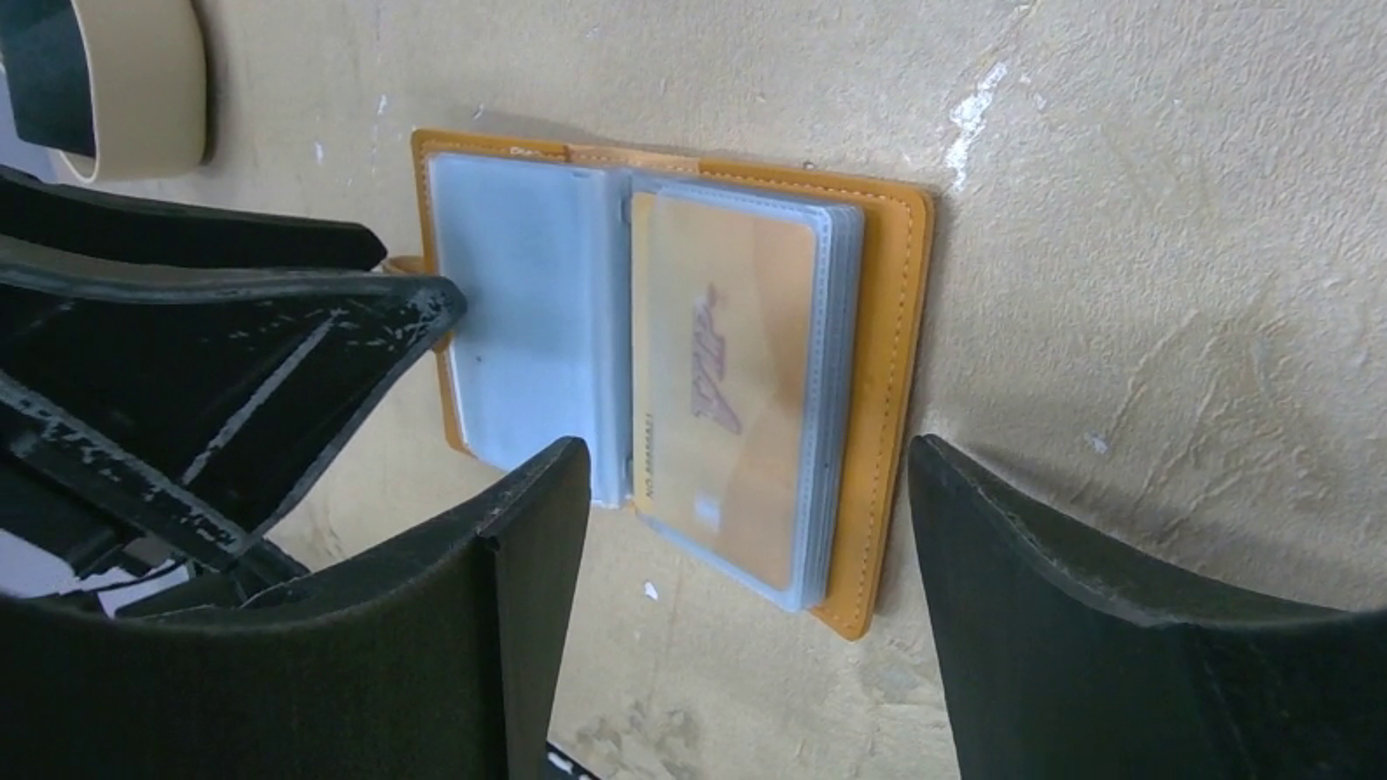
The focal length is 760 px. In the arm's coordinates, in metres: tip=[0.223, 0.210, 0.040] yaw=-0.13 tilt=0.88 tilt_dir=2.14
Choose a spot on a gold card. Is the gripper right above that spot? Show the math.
Gold card: pixel (723, 259)
Spot straight below the gripper: (797, 427)
Offset right in the picture ≈ -0.019 m
Offset up in the picture ≈ 0.035 m
Picture right, in the arm's axes = (cos(yaw), sin(yaw)) = (cos(-0.13), sin(-0.13)) = (0.992, -0.130)
Picture up, in the arm's axes = (-sin(yaw), cos(yaw)) = (0.130, 0.992)
Move = offset right × picture right + offset up × picture up = -0.019 × (0.992, -0.130) + 0.035 × (0.130, 0.992) = (-0.014, 0.037) m
New position = tip + move = (0.223, 0.210) + (-0.014, 0.037) = (0.209, 0.247) m
Length of the move = √((-0.014)² + 0.037²) = 0.040 m
Lined up (within 0.02 m)? 0.040 ≥ 0.02, so no
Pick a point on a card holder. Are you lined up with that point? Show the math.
Card holder: pixel (892, 203)
Spot straight below the gripper: (797, 427)
Offset right in the picture ≈ 0.016 m
Offset up in the picture ≈ 0.046 m
Picture right, in the arm's axes = (cos(yaw), sin(yaw)) = (cos(-0.13), sin(-0.13)) = (0.992, -0.130)
Picture up, in the arm's axes = (-sin(yaw), cos(yaw)) = (0.130, 0.992)
Move = offset right × picture right + offset up × picture up = 0.016 × (0.992, -0.130) + 0.046 × (0.130, 0.992) = (0.022, 0.044) m
New position = tip + move = (0.223, 0.210) + (0.022, 0.044) = (0.245, 0.254) m
Length of the move = √(0.022² + 0.044²) = 0.049 m
Lined up (within 0.02 m)? 0.049 ≥ 0.02, so no
